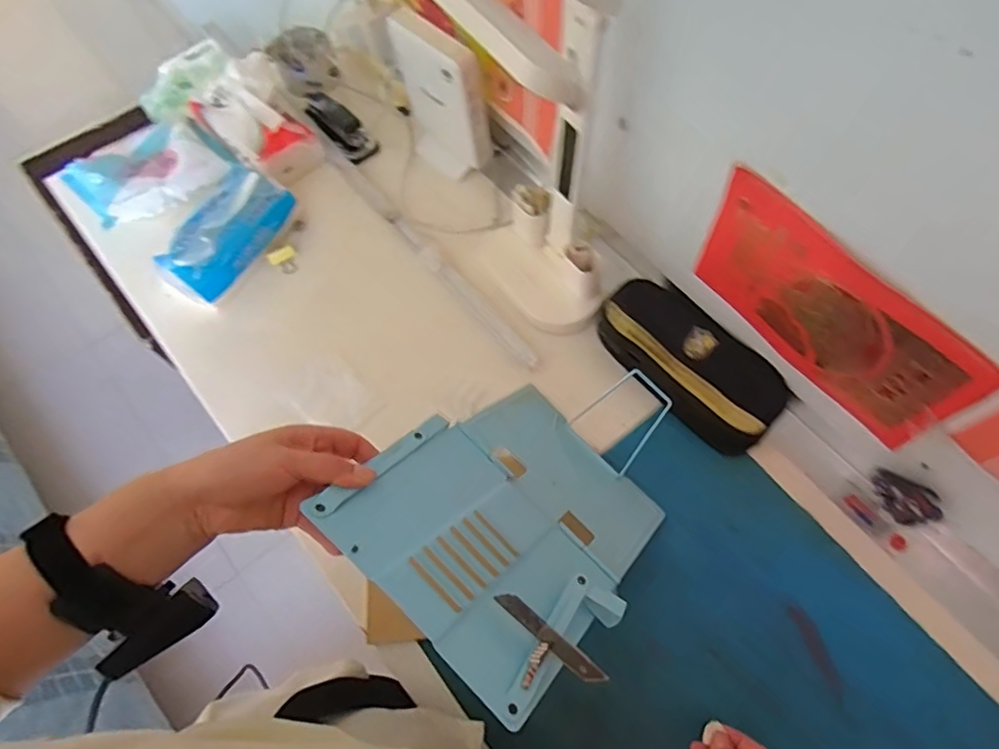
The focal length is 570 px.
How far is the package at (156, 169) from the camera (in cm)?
72.5
